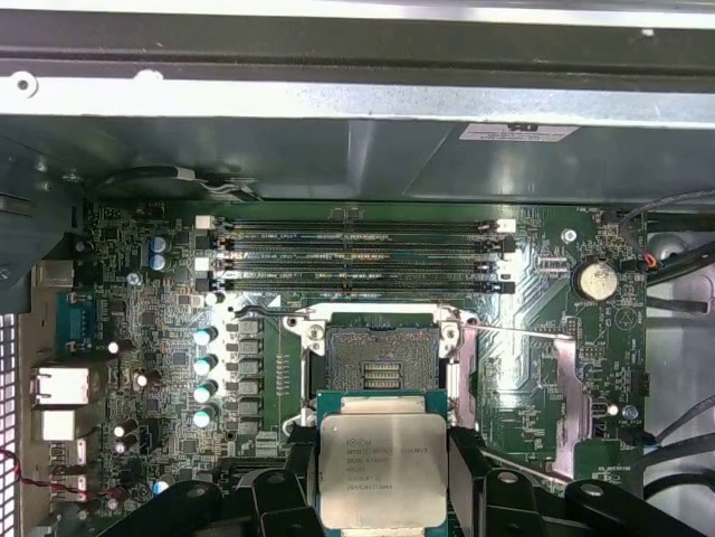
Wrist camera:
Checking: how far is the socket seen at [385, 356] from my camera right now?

It's about 232 mm away.

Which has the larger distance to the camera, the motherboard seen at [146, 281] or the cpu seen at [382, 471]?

The motherboard is further away.

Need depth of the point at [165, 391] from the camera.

It's about 232 mm away.

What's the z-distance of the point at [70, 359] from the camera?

I'd say 213 mm.

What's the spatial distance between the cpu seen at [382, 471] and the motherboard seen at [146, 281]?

Looks like 158 mm.

